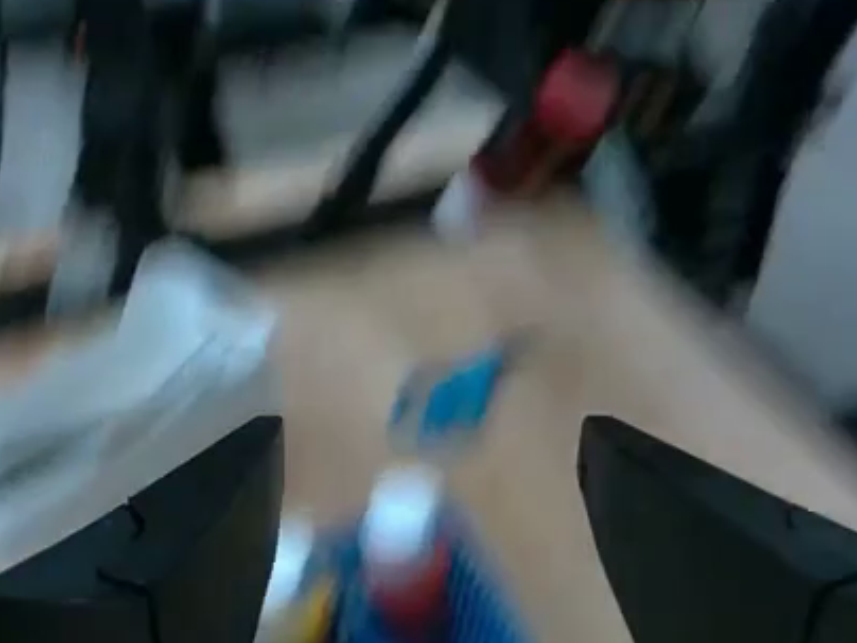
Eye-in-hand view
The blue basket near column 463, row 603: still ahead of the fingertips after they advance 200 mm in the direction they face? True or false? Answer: False.
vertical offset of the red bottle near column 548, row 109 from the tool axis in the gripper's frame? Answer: In the gripper's own frame, the vertical correction needed to align with the red bottle near column 548, row 109 is 0.041 m up.
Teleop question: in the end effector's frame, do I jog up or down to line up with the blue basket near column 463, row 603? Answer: In the end effector's frame, the vertical direction toward the blue basket near column 463, row 603 is down.
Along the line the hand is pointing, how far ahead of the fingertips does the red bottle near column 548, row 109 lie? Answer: Measured along the approach axis, the fingertips are short of the red bottle near column 548, row 109 by 0.220 m.
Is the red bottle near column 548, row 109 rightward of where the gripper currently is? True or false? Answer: True.
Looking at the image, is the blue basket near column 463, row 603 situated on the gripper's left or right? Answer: With respect to the fingers, the blue basket near column 463, row 603 is located on the right.
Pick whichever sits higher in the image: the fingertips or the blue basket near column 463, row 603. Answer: In the image, the fingertips appear higher than the blue basket near column 463, row 603.
